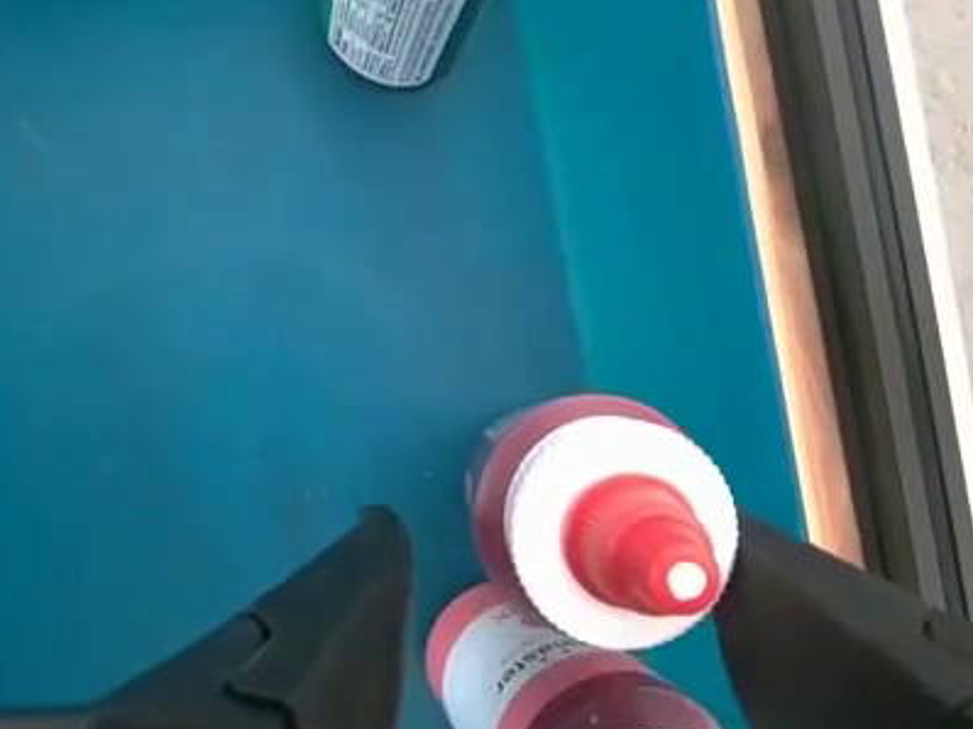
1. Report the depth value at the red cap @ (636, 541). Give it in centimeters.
Looks like 9 cm.
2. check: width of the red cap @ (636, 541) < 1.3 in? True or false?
true
